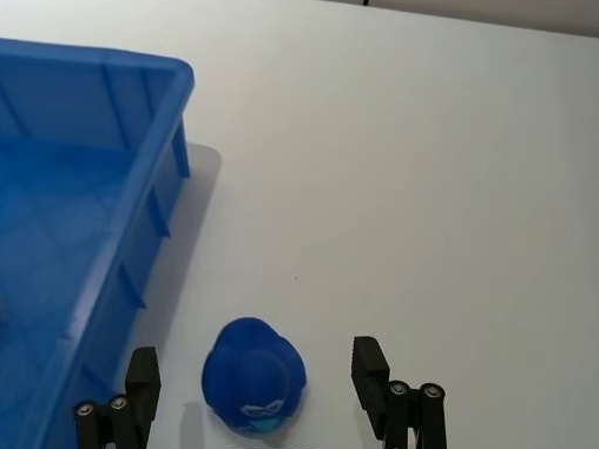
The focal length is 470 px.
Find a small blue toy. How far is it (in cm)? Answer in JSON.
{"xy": [254, 371], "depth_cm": 18.9}
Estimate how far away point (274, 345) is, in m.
0.209
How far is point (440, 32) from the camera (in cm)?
39.3
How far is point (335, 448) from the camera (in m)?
0.210
